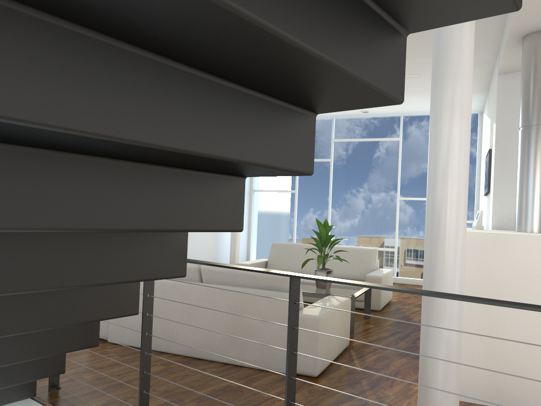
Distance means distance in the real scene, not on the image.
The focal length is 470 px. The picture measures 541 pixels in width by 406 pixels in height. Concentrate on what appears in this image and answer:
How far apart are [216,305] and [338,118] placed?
498 centimetres

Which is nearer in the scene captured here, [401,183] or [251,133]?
[251,133]

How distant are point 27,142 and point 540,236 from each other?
2207mm

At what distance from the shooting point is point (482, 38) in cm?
382

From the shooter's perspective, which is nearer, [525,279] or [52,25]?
[52,25]

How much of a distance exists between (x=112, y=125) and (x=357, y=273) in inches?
179

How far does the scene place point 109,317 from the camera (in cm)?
162

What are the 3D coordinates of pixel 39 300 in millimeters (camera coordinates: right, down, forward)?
(-704, 258, 1429)

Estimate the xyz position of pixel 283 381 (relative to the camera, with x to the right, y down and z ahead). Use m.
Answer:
(0.07, 0.89, 2.49)

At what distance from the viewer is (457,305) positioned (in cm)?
171

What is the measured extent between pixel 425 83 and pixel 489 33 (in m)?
1.42

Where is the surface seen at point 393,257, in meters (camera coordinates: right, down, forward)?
(1.78, 0.61, 6.79)

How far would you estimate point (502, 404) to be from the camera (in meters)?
2.27

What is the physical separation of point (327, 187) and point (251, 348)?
4741 mm

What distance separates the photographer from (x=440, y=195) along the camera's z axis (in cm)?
172

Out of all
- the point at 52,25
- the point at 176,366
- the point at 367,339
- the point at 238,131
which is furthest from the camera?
the point at 367,339

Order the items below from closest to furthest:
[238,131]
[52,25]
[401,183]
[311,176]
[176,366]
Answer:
[52,25]
[238,131]
[176,366]
[401,183]
[311,176]

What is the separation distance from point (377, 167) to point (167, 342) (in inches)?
189

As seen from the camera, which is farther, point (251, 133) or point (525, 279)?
point (525, 279)

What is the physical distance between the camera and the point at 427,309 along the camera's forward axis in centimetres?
175

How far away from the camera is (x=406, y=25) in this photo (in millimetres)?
1066

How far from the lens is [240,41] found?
76cm

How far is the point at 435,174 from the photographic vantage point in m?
1.74
